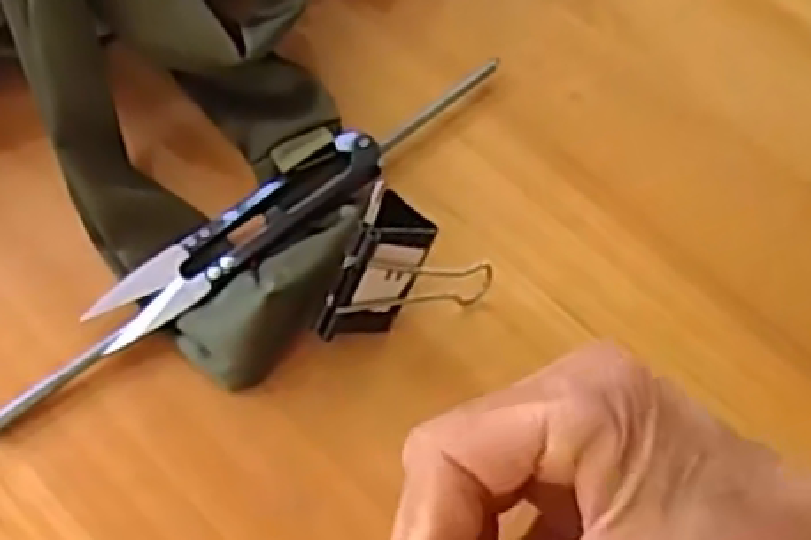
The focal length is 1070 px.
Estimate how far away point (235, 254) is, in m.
0.33
